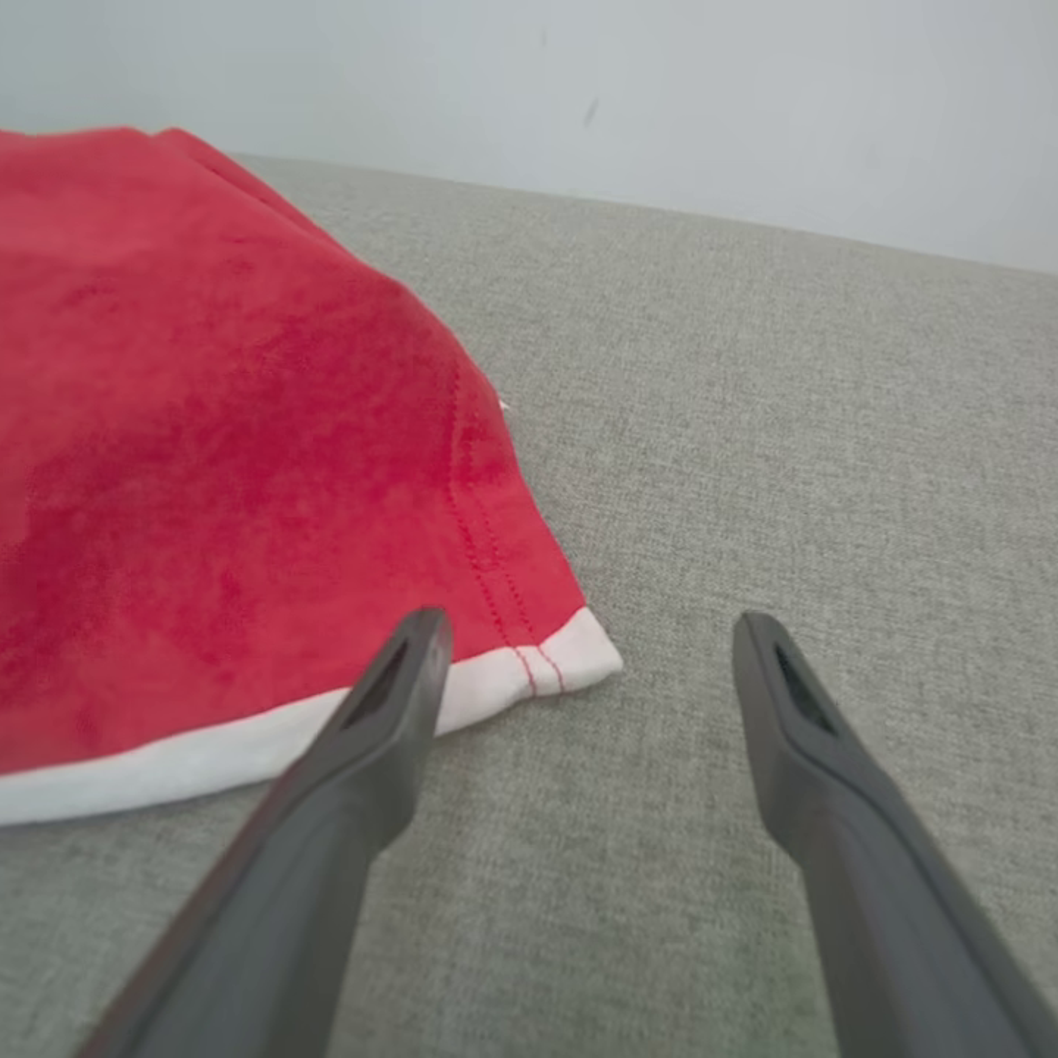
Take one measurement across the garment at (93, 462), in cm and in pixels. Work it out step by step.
Physical size ~ 11.5 cm
Edges: (44, 137), (146, 804)
Size in pixels = sqrt((146 - 44)**2 + (804 - 137)**2) = 675 px
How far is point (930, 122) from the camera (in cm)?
42.9
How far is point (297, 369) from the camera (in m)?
0.123
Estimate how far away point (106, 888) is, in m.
0.111
